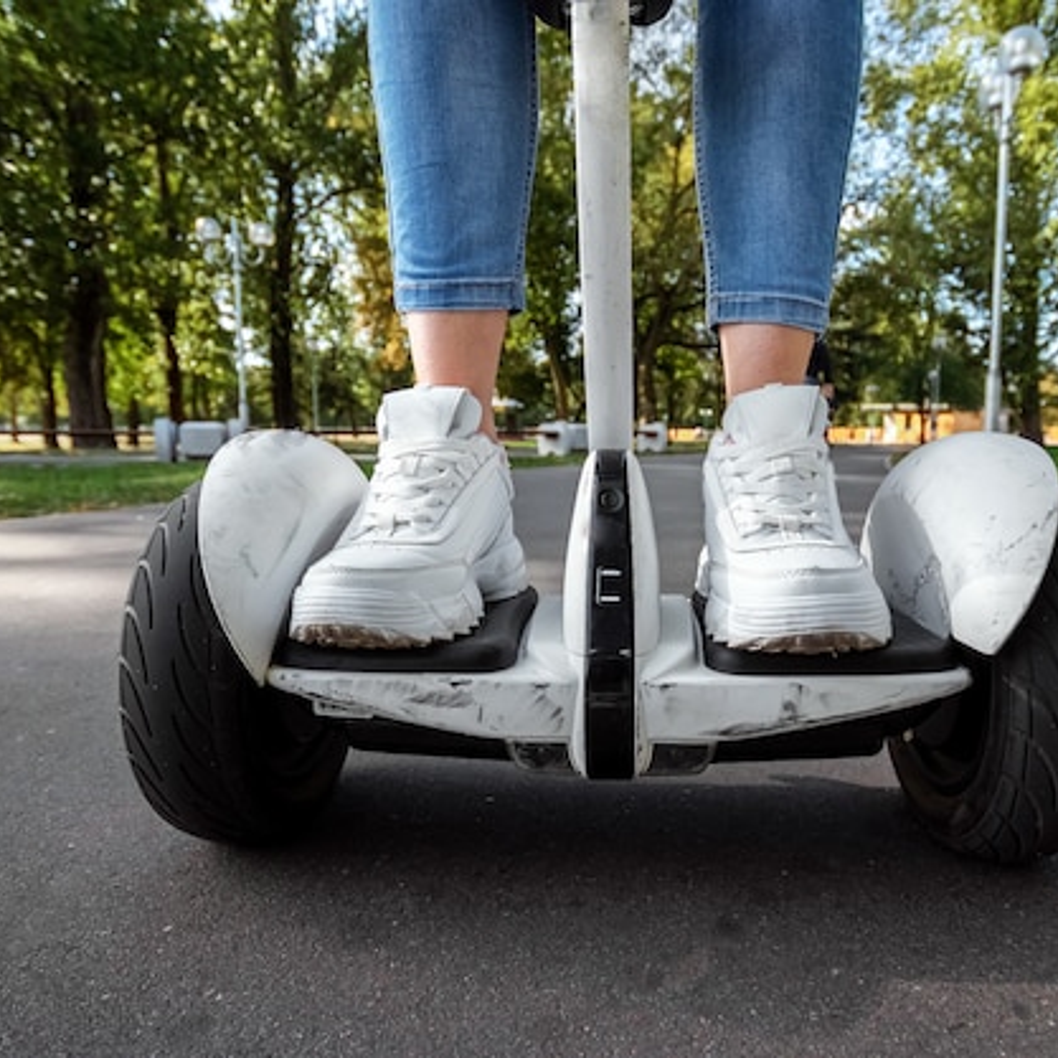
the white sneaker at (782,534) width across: 8.6 cm
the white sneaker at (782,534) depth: 65.4 cm
